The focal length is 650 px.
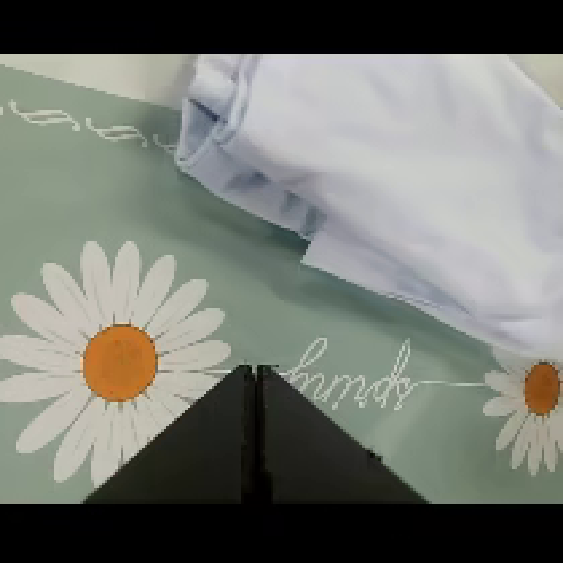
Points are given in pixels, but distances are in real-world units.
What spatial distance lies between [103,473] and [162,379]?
53 millimetres

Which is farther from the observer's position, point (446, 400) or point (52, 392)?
point (446, 400)

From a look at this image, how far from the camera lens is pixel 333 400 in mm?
382

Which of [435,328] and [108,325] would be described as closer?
[108,325]

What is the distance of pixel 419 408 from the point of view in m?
0.415

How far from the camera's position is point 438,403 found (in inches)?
16.68

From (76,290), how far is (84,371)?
0.128 ft

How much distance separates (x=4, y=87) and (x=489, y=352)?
1.119ft

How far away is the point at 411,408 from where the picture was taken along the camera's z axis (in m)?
0.412

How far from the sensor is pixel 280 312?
364 mm

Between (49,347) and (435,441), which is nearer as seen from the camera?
(49,347)

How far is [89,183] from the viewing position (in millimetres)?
311

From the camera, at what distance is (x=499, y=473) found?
0.452 metres

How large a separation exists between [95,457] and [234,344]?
0.092 m

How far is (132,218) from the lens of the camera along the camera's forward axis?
32.2 cm

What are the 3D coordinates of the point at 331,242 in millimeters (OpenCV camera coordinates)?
(27, -21, 347)

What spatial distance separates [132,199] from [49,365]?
9.1cm

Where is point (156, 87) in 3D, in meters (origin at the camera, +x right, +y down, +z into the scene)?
(-0.064, -0.100, 0.330)

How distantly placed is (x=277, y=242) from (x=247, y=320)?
0.047m

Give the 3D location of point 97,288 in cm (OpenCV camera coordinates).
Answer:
(-9.0, 0.3, 31.2)

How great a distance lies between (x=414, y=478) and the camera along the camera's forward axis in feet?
1.354
